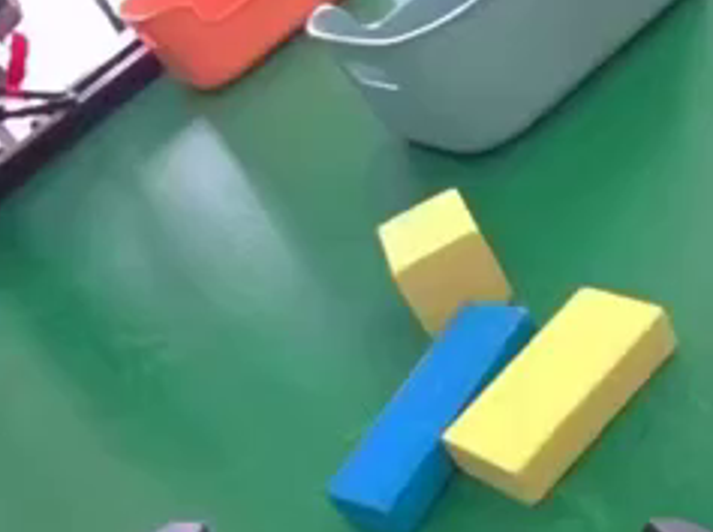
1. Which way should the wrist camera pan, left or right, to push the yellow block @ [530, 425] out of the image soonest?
Left.
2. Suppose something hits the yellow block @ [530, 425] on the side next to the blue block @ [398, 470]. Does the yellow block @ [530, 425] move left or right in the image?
Right.
